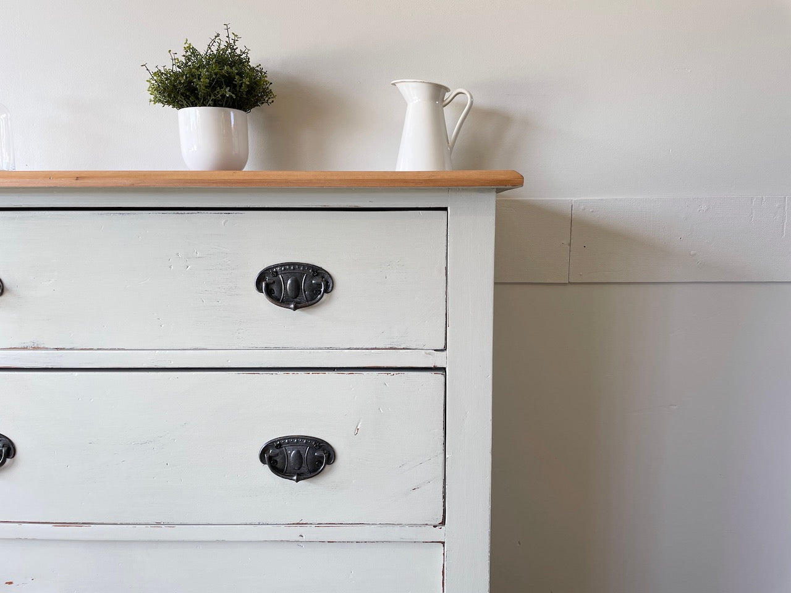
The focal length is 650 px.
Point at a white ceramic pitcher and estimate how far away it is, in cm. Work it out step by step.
Pixel: (428, 126)
Edges: (424, 170), (431, 82)
Size in pixels = sqrt((431 - 424)**2 + (170 - 82)**2) = 88 px
Actual size ~ 13.8 cm
Depth = focal length * actual size / size in pixels = 650 * 13.8 / 88 = 101.9 cm
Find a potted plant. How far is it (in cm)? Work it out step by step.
Pixel: (211, 100)
Edges: (214, 34), (216, 170)
Size in pixels = sqrt((216 - 214)**2 + (170 - 34)**2) = 136 px
Actual size ~ 20.8 cm
Depth = focal length * actual size / size in pixels = 650 * 20.8 / 136 = 99.4 cm
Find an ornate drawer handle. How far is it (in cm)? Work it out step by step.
Pixel: (296, 456)
Edges: (258, 457), (335, 456)
Size in pixels = sqrt((335 - 258)**2 + (457 - 456)**2) = 77 px
Actual size ~ 9.8 cm
Depth = focal length * actual size / size in pixels = 650 * 9.8 / 77 = 82.7 cm
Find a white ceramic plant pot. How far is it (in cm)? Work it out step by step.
Pixel: (214, 138)
Edges: (178, 119), (247, 155)
Size in pixels = sqrt((247 - 178)**2 + (155 - 119)**2) = 78 px
Actual size ~ 11.7 cm
Depth = focal length * actual size / size in pixels = 650 * 11.7 / 78 = 97.5 cm
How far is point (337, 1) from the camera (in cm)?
111.0
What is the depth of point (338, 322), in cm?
82.5
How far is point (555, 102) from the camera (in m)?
1.126
